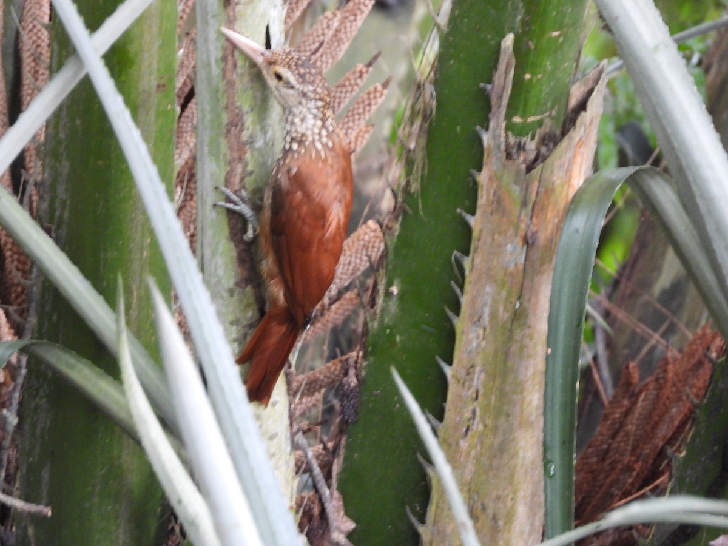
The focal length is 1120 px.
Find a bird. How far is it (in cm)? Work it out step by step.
Pixel: (297, 211)
Opposite edges: (265, 403), (306, 57)
Apparent span = √((306 − 265)² + (403 − 57)²) = 348 px
Physical span ≈ 17.5 cm
Distance from the camera = focal length × physical span / apparent span = 1120 × 17.5 / 348 = 56.3 cm
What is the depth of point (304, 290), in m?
0.56
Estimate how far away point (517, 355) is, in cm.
49.6
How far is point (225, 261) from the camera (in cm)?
48.0
